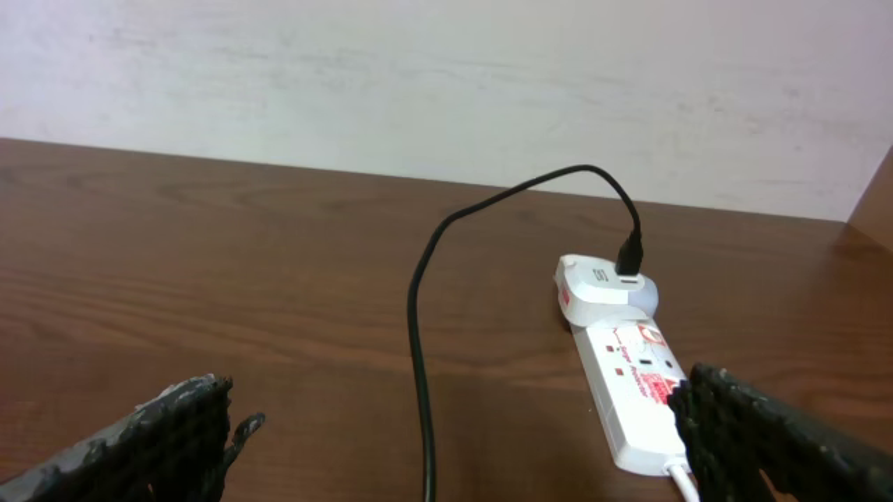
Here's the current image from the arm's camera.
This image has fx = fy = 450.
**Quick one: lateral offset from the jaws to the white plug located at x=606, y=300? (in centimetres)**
Right 12.1 cm

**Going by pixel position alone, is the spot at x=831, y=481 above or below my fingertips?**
Below

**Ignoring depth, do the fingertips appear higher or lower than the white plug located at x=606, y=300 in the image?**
Lower

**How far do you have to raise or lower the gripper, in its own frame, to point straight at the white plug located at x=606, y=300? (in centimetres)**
Down 10.5 cm

